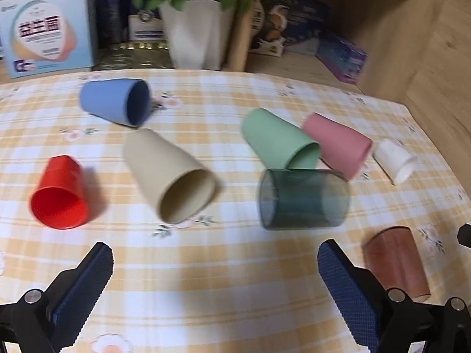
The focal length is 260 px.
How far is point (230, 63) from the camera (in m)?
0.541
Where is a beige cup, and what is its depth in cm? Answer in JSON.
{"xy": [173, 181], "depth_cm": 22.5}
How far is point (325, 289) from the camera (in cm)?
23.5
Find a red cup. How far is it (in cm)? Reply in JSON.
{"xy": [58, 205], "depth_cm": 25.2}
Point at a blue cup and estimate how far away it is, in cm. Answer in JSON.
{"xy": [122, 101], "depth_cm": 32.0}
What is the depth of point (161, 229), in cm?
26.6
